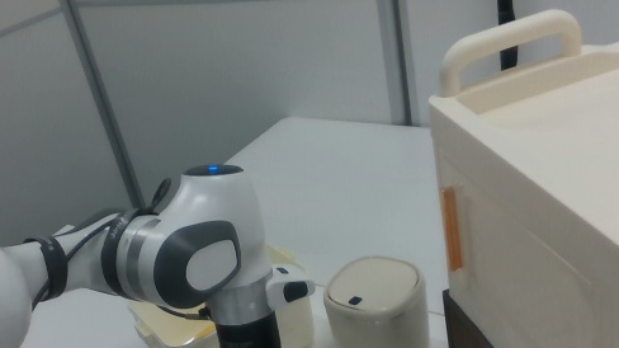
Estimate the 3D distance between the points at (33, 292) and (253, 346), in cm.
26.0
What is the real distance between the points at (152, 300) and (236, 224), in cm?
12.3
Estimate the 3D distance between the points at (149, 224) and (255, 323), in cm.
18.4
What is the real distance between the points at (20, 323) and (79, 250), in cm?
19.2
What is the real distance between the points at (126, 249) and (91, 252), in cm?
5.5
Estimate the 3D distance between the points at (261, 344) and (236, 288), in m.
0.083
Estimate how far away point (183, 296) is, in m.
0.790
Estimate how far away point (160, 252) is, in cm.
77.3
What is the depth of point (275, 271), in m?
0.910
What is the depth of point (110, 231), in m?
0.829
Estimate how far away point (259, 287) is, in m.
0.875
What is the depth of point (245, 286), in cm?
86.5
